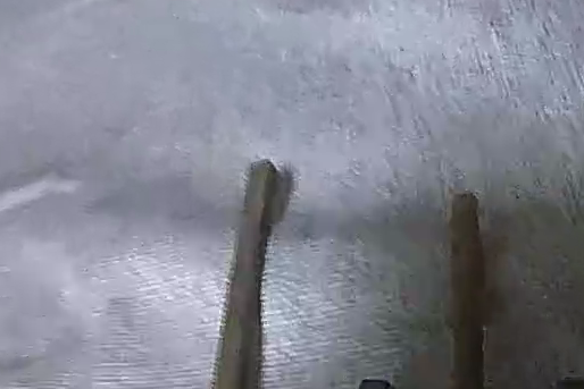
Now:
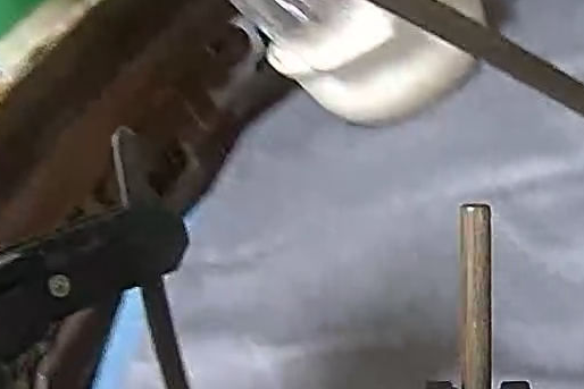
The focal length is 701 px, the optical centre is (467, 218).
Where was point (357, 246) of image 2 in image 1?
[40, 61]
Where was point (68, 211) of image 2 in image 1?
out of view
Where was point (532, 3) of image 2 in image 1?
out of view
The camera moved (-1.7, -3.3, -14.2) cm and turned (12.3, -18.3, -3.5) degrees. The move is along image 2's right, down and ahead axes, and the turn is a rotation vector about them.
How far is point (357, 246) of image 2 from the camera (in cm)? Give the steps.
Same point in image 1: (40, 61)
Lens distortion: too large to triangulate
Estimated depth: about 44.6 cm
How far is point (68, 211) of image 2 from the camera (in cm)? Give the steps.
Same point in image 1: out of view, so can't triangulate
Estimated depth: about 52.0 cm
